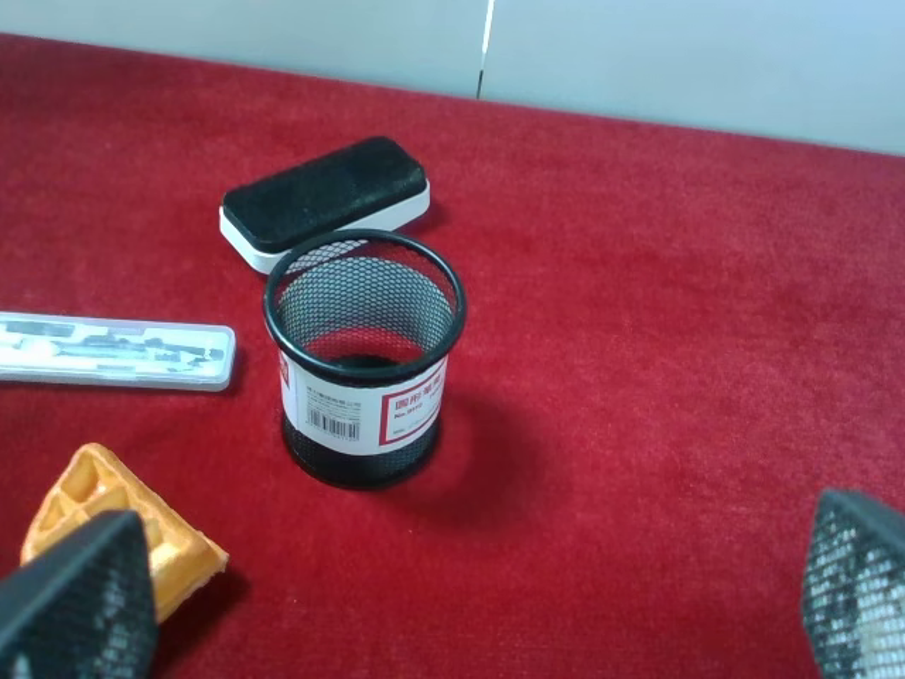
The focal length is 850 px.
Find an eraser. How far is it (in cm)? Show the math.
Position in the image: (365, 184)
Edge pixels: (228, 241), (422, 168)
Span in pixels = √((422 − 228)² + (241 − 168)²) = 207 px
True span ≈ 12.9 cm
Depth = focal length × true span / span in pixels = 850 × 12.9 / 207 = 53.0 cm
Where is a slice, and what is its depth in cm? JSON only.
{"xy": [95, 484], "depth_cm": 37.6}
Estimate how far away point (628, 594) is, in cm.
39.4
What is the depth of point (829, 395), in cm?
48.8
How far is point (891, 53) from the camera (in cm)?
61.3
